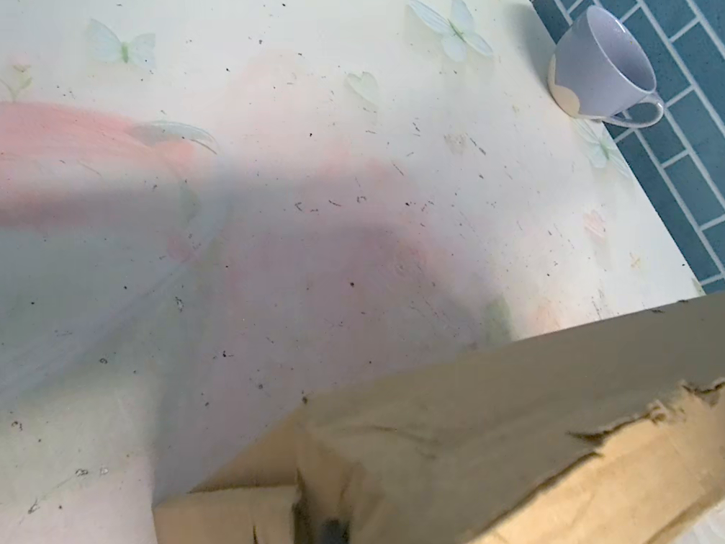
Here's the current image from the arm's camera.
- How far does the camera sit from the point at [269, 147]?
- The camera is 344 mm from the point at [269, 147].
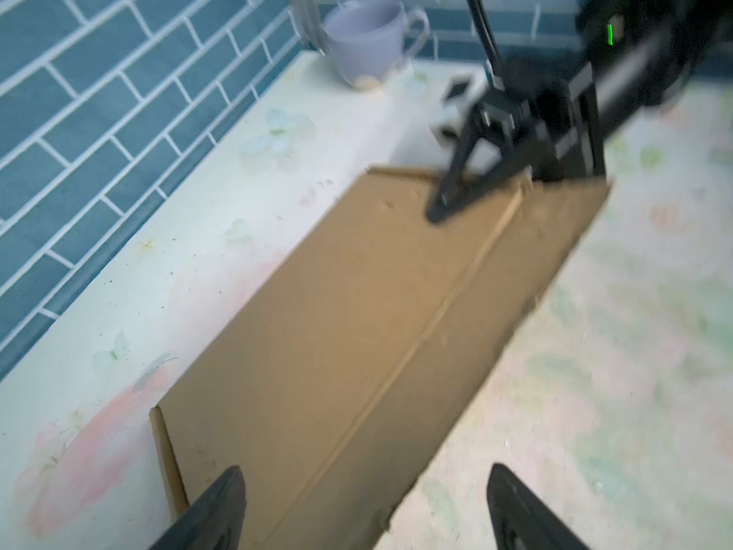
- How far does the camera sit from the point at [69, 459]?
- The camera is 290 mm from the point at [69, 459].
